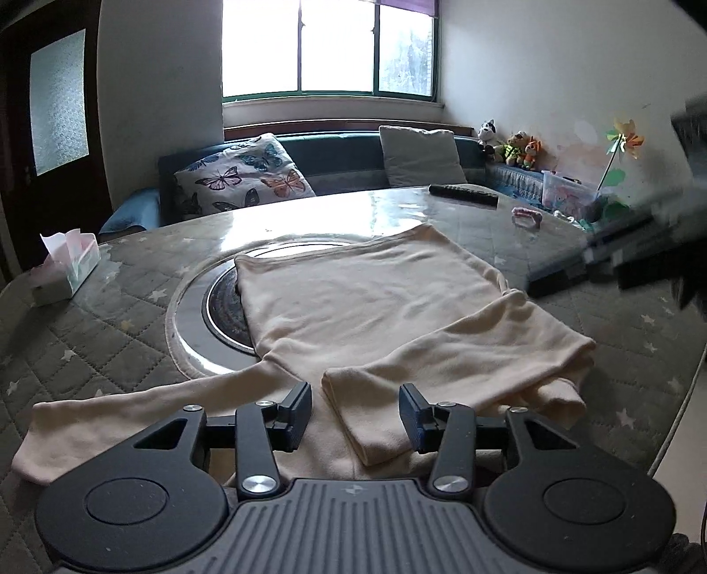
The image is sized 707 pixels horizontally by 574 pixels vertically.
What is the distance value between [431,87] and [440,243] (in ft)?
10.30

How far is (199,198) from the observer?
4.524 ft

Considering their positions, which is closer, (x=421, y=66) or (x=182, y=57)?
(x=182, y=57)

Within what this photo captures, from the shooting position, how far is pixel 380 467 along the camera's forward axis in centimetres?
16.0

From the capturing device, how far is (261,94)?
215.8cm

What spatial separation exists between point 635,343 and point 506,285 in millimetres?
177

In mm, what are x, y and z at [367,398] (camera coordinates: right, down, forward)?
(7, 56, 205)

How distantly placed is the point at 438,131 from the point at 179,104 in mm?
1683

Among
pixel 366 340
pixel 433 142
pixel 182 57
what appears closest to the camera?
pixel 366 340

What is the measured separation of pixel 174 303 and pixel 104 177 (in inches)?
74.38

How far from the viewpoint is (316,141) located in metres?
1.79

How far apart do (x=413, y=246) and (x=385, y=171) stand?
71.16 inches

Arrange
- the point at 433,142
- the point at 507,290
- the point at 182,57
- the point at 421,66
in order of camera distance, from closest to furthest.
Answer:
the point at 507,290, the point at 182,57, the point at 433,142, the point at 421,66

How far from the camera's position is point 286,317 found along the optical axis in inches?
12.17

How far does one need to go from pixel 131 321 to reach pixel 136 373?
9.2 centimetres

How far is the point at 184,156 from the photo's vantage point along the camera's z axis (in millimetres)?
1514

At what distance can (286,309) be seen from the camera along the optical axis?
0.32m

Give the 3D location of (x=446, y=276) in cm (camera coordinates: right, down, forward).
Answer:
(10.6, -4.0, 37.4)

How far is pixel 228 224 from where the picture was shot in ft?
1.75

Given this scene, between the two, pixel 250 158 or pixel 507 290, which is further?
pixel 250 158

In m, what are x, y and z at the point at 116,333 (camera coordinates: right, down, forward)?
(-0.252, 0.024, 0.279)

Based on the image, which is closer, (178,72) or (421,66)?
(178,72)

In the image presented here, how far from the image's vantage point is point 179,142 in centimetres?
154.9
